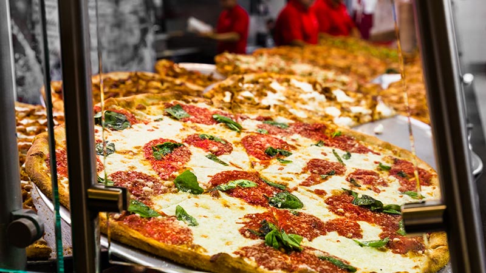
<question>What's the minimum gripper opening that fits around the metal support bracket at (423, 217), in cm? Leave out the unit.</question>
<answer>4.1</answer>
<question>I'm about to grab the tomato sauce dollop at (167, 159). How wide is it, in cm? Leave out the unit.</question>
<answer>6.0</answer>
<question>Distance from camera: which is greater, the metal support bracket at (423, 217) or the tomato sauce dollop at (167, 159)?</question>
<answer>tomato sauce dollop</answer>
<question>What's the biggest dimension of the pizza at (299, 99), in cm? Leave out the unit.</question>
<answer>36.5</answer>
